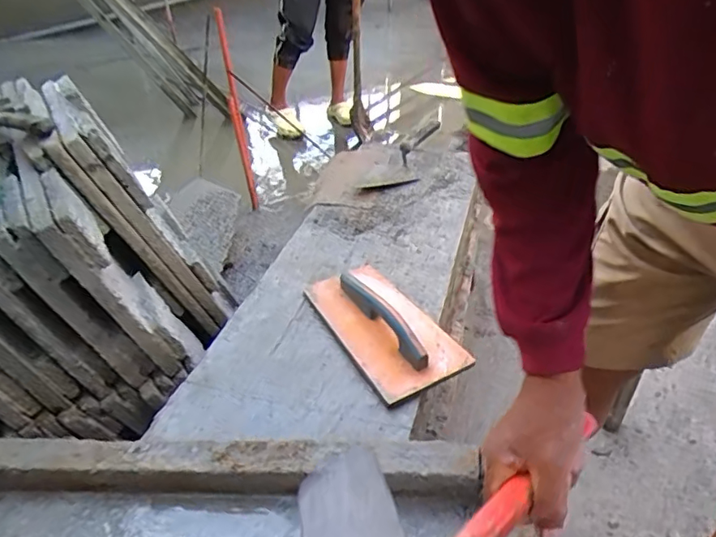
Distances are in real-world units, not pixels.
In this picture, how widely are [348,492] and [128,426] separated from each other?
761 millimetres

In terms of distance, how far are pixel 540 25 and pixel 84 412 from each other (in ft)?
2.943

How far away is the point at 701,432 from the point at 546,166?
108.6cm

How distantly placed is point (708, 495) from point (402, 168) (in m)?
1.009

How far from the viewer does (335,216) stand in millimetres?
1191

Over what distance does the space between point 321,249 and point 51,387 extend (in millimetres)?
516

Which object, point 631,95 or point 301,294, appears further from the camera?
point 301,294

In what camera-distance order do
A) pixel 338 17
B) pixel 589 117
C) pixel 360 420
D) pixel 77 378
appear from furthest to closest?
pixel 338 17
pixel 77 378
pixel 360 420
pixel 589 117

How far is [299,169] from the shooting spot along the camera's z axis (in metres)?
2.815

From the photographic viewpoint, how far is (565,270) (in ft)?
1.491

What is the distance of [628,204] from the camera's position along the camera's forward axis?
2.010 feet

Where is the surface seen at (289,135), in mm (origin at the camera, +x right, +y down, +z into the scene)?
(-340, -666, 2710)

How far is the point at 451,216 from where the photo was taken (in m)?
1.189

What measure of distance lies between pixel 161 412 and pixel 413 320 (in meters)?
0.409

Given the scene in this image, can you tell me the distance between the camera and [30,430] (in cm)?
88.1

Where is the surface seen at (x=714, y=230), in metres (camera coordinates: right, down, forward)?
(0.369, -0.039, 0.529)

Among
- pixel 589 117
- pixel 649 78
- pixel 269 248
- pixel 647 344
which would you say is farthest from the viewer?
pixel 269 248

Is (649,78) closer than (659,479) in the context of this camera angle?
Yes

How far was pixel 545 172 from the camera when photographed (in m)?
0.440

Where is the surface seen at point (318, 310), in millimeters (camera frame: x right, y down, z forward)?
(-68, 73, 933)

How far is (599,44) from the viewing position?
0.286 metres

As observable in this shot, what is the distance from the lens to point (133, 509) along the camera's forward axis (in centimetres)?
63.5
